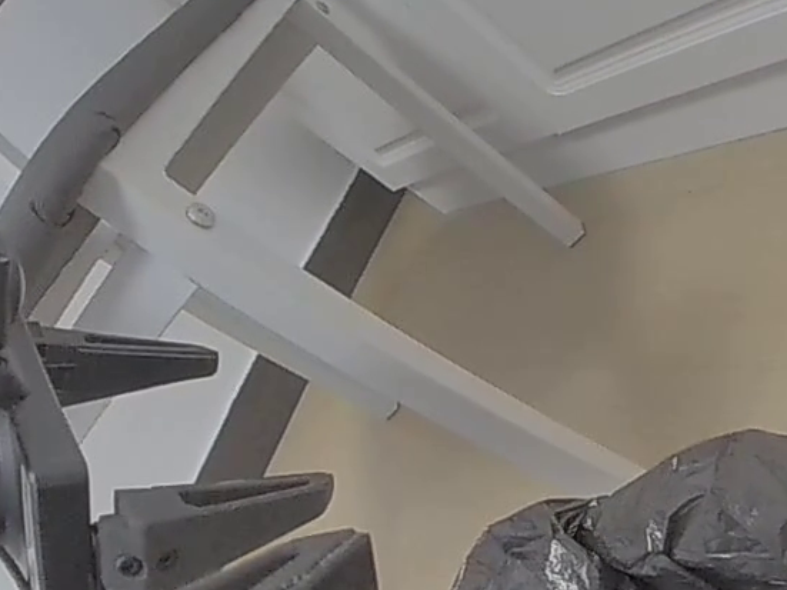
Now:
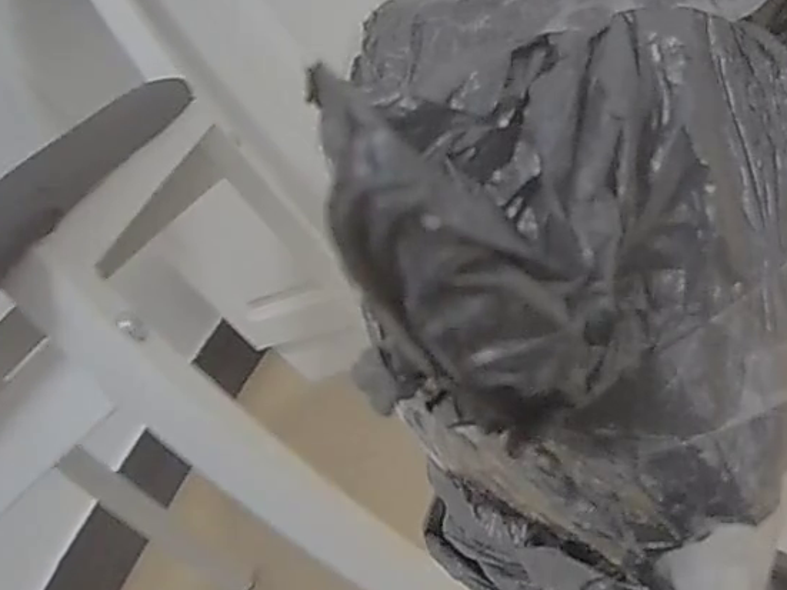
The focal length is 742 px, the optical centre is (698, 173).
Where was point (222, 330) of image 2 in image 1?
[360, 179]
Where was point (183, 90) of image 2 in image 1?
out of view
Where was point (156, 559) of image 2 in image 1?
[316, 395]
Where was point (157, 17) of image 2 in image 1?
out of view
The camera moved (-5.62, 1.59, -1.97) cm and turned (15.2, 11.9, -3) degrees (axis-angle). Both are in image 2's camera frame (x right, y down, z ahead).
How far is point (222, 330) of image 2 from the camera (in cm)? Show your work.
Same point in image 1: (360, 179)
Lens distortion: too large to triangulate
Depth by eye ≈ 103.6 cm
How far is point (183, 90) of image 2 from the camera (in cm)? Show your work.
Same point in image 1: out of view, so can't triangulate
Depth by eye ≈ 48.7 cm
